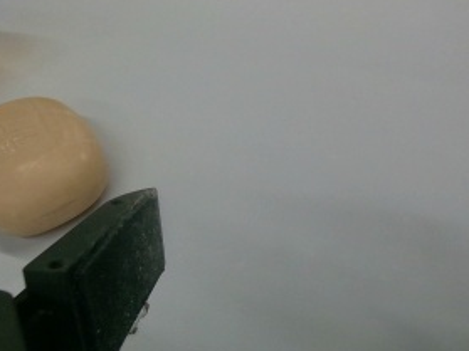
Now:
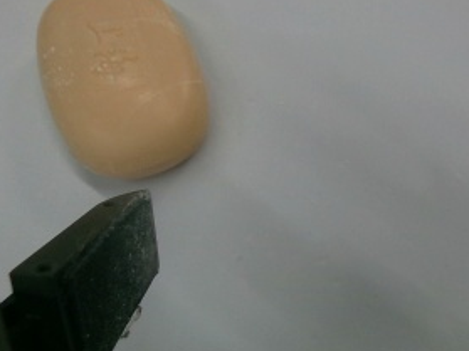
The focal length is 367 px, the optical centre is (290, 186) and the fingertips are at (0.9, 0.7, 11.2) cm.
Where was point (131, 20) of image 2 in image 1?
[32, 114]
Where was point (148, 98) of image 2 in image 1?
[45, 158]
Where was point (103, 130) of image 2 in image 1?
[4, 188]
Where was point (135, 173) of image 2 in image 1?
[39, 221]
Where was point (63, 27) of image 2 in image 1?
out of view
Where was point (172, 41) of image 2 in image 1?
[67, 119]
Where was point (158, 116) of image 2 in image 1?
[55, 169]
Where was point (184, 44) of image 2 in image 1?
[78, 121]
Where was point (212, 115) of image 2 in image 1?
[115, 172]
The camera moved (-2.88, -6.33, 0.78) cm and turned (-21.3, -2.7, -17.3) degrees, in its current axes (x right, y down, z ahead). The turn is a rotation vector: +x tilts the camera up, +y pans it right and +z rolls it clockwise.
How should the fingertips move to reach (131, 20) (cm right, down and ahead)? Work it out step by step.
Same point in image 1: (32, 114)
Lens distortion: small
Corrected for the turn = (32, 114) rotated by (21.3, 2.7, 17.3) degrees = (68, -130)
Parallax in y = -130 - 20 = -150 px
Pixels from centre = -130 - 186 = -316 px
Depth = (focal length * move down - pixels from centre * move ahead) / parallax = (367 * (-6.33) - (-316) * 0.78) / (-150) = (-2323.11 - (-246.48)) / (-150) = -2076.63 / (-150) = 13.8 cm
Right of the camera = (x - centre x) * depth / focal length = (131 - 290) * 13.8 / 367 = -6.0 cm
Down from the camera = (y - centre y) * depth / focal length = (20 - 186) * 13.8 / 367 = -6.2 cm
Offset = (right, down, depth) - fingertips = (-6.0, -6.2, 13.8) - (0.9, 0.7, 11.2) = (-6.9, -6.9, 2.6) cm
Is that point where the fingertips would close? no
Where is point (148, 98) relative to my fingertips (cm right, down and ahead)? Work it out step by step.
Same point in image 1: (45, 158)
Lens distortion: small
Corrected for the turn = (45, 158) rotated by (21.3, 2.7, 17.3) degrees = (79, -67)
Parallax in y = -67 - 98 = -165 px
Pixels from centre = -67 - 186 = -253 px
Depth = (focal length * move down - pixels from centre * move ahead) / parallax = (367 * (-6.33) - (-253) * 0.78) / (-165) = (-2323.11 - (-197.34)) / (-165) = -2125.77 / (-165) = 12.9 cm
Right of the camera = (x - centre x) * depth / focal length = (148 - 290) * 12.9 / 367 = -5.0 cm
Down from the camera = (y - centre y) * depth / focal length = (98 - 186) * 12.9 / 367 = -3.1 cm
Offset = (right, down, depth) - fingertips = (-5.0, -3.1, 12.9) - (0.9, 0.7, 11.2) = (-5.9, -3.8, 1.7) cm
Is that point where the fingertips would close? no
